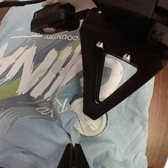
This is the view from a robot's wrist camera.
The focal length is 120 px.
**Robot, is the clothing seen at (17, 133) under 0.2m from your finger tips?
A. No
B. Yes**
B

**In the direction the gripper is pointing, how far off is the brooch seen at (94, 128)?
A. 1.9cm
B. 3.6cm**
A

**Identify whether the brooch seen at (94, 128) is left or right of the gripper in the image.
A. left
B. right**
B

